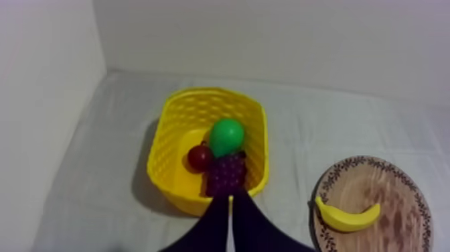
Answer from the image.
| the green round fruit seen at (227,132) aperture needed | 0.07 m |
| the small red fruit seen at (200,156) est. width | 0.05 m |
